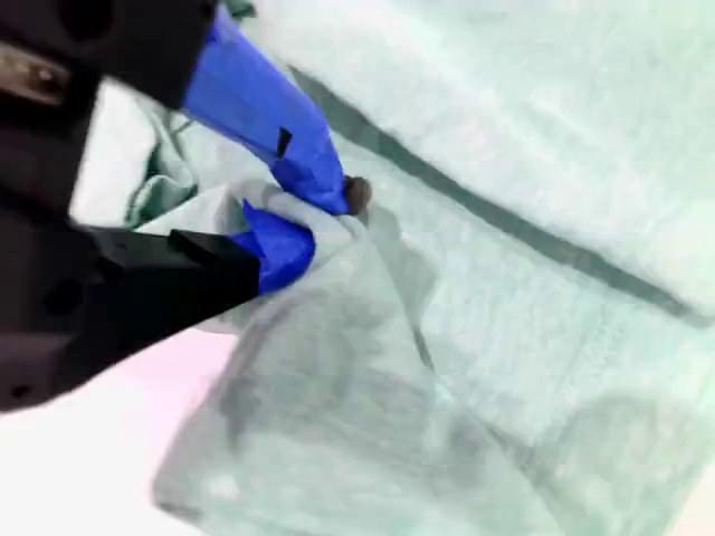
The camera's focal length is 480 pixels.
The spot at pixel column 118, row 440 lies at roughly 6.7 in from the camera.
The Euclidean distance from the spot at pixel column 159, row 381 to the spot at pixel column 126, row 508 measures 1.7 in.
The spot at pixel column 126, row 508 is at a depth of 6.3 in.
